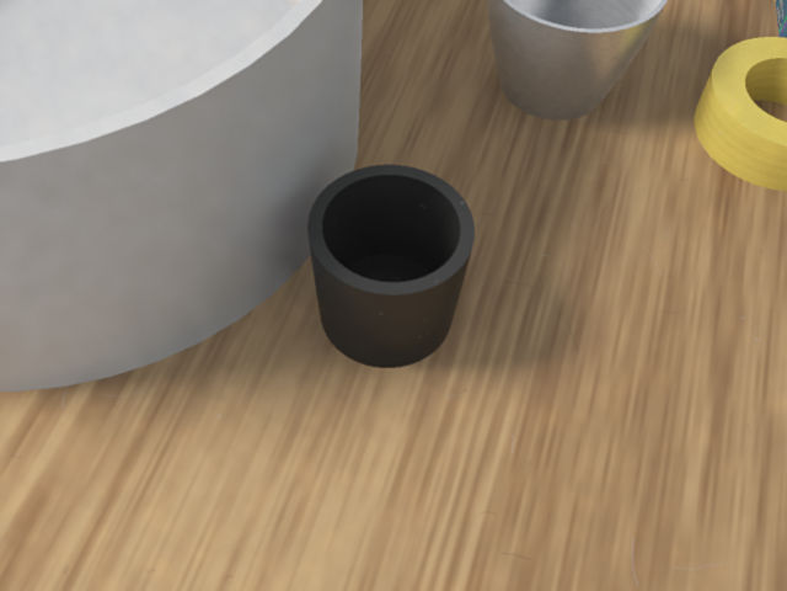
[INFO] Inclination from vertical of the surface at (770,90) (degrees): 0
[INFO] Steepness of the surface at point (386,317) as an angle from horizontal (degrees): 87
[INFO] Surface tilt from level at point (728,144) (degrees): 90
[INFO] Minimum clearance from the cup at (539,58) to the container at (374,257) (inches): 2.6
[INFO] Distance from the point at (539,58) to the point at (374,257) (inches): 3.2
